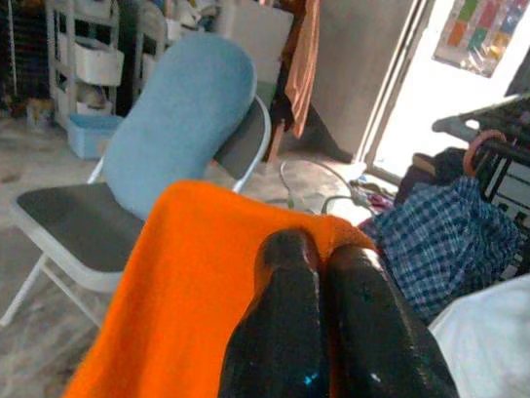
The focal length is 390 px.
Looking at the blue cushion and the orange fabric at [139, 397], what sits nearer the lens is the orange fabric.
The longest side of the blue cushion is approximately forty-six centimetres.
